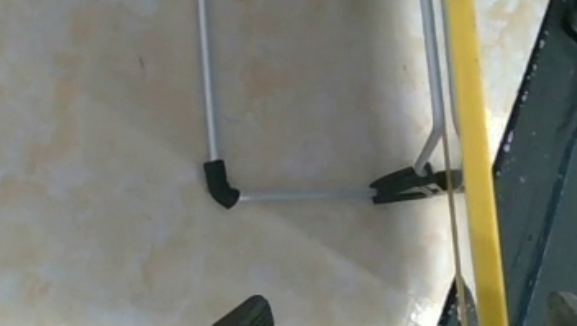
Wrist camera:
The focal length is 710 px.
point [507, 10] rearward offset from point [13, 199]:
0.196 meters
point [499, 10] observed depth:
0.515 meters
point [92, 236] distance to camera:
0.337 meters
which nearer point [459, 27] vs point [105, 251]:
Point [459, 27]
